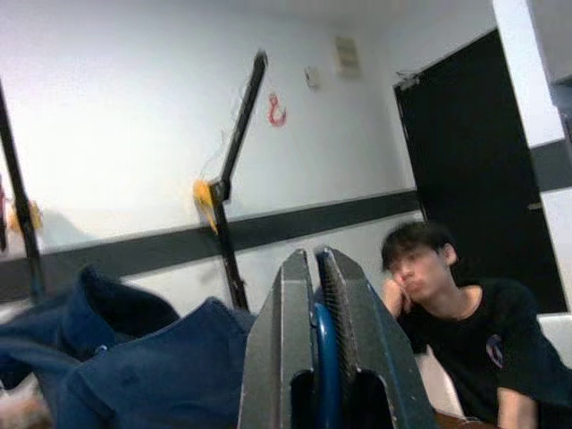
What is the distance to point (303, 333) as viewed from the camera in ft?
0.23

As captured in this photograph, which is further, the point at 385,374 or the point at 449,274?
the point at 449,274

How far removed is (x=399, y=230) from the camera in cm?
99.2

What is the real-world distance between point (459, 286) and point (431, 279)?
0.523 feet

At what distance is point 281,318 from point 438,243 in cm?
95.9

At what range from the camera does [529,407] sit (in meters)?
0.87

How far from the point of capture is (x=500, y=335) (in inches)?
36.48

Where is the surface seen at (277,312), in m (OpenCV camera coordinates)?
(-0.002, 0.022, 0.078)

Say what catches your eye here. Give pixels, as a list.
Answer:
- blue hanger (323,349)

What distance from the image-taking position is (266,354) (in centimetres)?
7.0

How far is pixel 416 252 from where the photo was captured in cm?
94.0

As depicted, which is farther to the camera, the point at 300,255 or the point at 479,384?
the point at 479,384

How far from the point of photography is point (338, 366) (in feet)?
0.23

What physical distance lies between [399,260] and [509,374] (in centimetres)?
38.8

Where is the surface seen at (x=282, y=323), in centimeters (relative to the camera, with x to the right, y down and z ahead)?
(-0.1, 2.3, 7.4)

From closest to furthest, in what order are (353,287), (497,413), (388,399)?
(388,399)
(353,287)
(497,413)

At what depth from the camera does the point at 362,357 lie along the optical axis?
0.07m

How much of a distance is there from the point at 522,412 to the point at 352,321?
3.508ft
